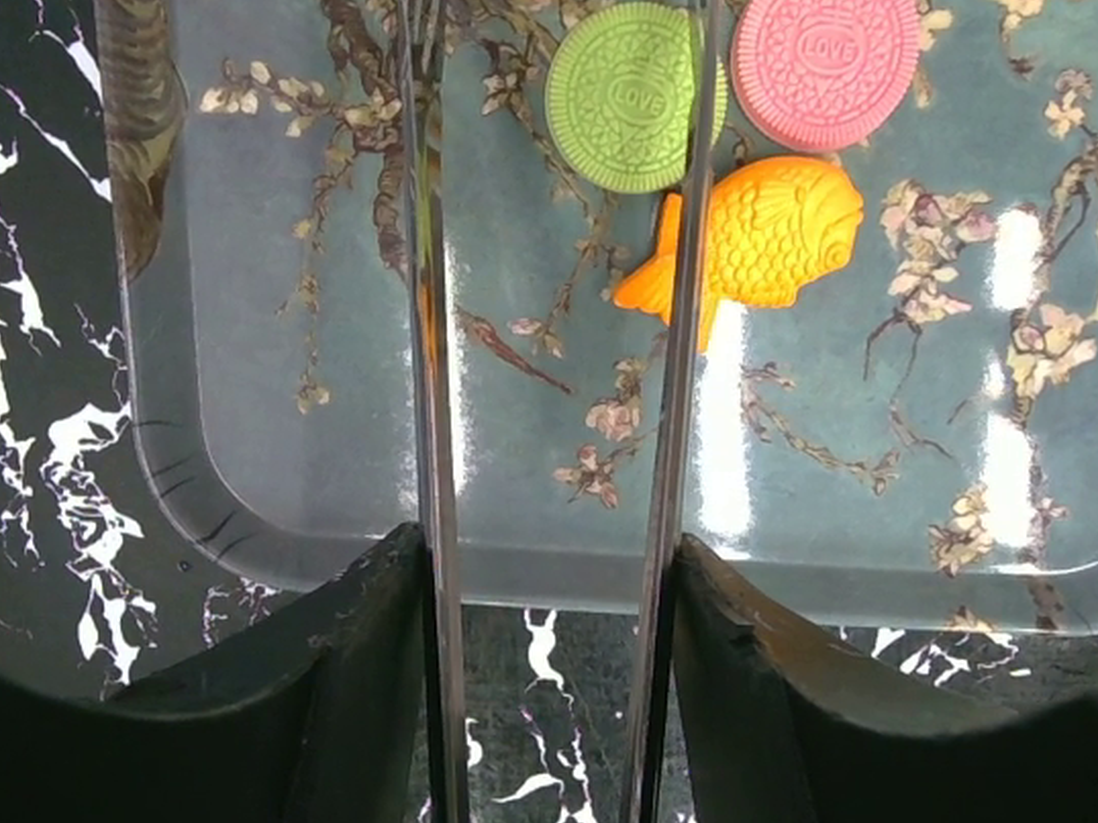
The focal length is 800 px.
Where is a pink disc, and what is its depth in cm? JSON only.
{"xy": [825, 47], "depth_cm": 19.2}
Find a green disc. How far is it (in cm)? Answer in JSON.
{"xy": [627, 99], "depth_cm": 19.4}
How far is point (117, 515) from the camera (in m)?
0.242
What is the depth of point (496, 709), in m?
0.255
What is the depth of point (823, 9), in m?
0.190
